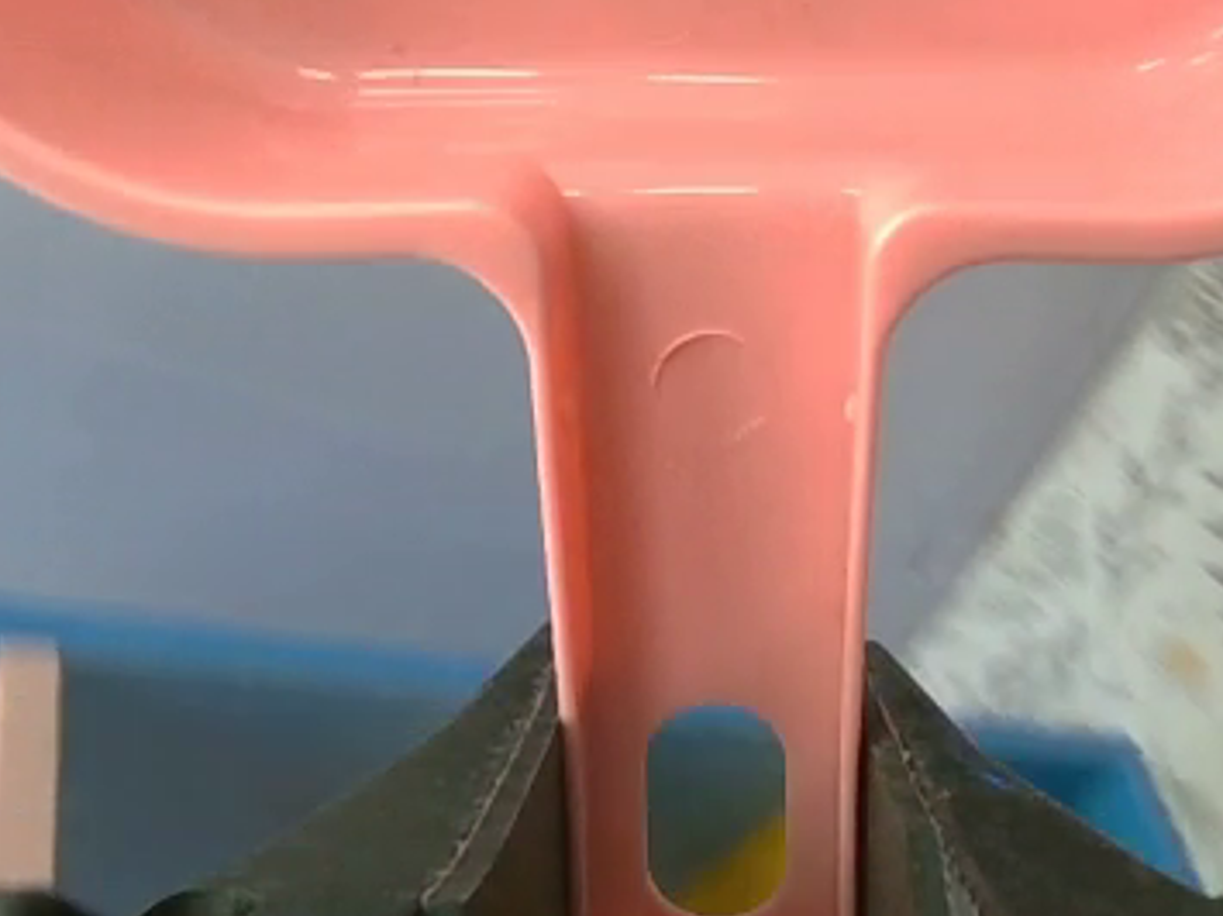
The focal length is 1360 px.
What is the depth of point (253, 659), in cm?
31.7
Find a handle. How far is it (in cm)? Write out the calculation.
Position in the image: (701, 346)
Edges: (559, 642), (859, 642)
Size in pixels = 859 − 559 = 300 px
Actual size ≈ 2.5 cm
Depth = focal length × actual size ÷ size in pixels = 1360 × 2.5 ÷ 300 = 11.3 cm
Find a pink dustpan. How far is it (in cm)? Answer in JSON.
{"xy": [707, 1], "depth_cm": 11.7}
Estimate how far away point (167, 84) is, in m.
0.111
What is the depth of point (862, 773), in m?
0.112
